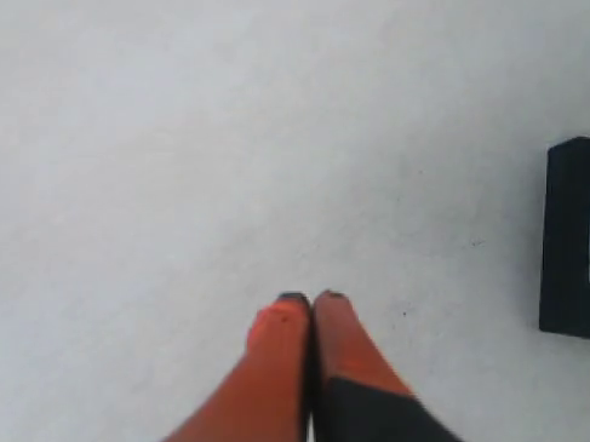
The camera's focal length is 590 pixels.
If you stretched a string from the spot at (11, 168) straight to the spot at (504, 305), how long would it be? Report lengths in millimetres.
209mm or so.
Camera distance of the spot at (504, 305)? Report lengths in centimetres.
The spot at (504, 305) sits about 26.2cm away.
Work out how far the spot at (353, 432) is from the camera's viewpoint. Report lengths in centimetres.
I'd estimate 7.3cm.
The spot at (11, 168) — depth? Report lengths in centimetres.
It's about 23.1cm away.
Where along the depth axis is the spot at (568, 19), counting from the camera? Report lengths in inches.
Roughly 11.2in.
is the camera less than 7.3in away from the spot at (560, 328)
no
